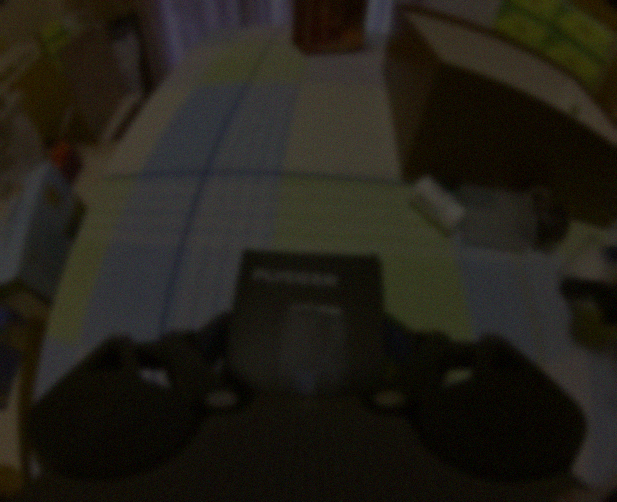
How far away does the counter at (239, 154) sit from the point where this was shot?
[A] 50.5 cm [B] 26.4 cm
[B]
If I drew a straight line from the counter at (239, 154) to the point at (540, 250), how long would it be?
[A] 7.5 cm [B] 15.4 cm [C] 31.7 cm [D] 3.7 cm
[C]
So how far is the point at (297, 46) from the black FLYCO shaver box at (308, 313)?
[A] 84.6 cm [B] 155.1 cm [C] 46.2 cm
[C]
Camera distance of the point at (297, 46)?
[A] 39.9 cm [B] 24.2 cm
[A]
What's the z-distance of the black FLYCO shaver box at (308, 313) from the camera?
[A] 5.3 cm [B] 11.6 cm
[B]
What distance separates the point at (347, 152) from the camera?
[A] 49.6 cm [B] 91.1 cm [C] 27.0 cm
[C]
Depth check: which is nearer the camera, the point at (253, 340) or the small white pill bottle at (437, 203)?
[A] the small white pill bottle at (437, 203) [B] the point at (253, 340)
[B]
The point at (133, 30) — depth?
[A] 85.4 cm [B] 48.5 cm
[A]
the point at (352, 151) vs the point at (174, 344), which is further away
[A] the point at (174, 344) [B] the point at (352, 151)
[B]
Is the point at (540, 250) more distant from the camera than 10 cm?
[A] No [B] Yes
[B]
